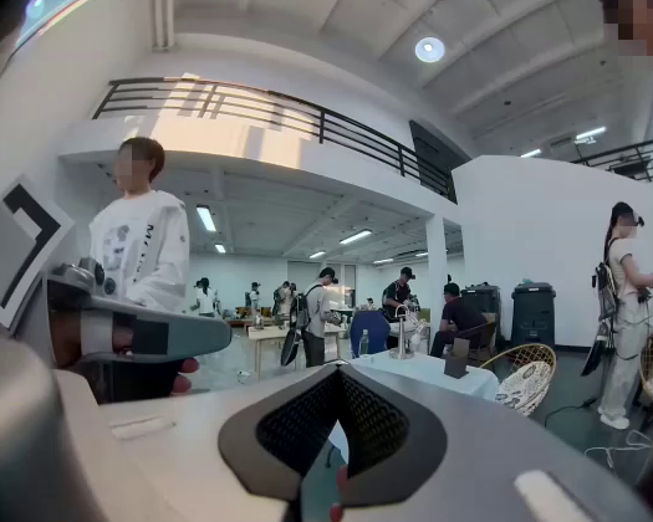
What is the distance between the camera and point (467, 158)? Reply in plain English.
The depth of point (467, 158) is 411 cm.
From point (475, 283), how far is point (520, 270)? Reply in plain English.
Point (520, 270) lies at a distance from point (475, 283) of about 82 cm.
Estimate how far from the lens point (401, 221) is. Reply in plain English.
Relative to the camera, point (401, 221) sits at a depth of 391 cm.
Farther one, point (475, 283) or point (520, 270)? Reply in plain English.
Comparing how far point (475, 283) and point (520, 270) are from the camera, the farther is point (475, 283).
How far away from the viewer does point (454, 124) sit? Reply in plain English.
The distance from the camera to point (454, 124) comes out to 387 cm.
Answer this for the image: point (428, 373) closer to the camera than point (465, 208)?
Yes.
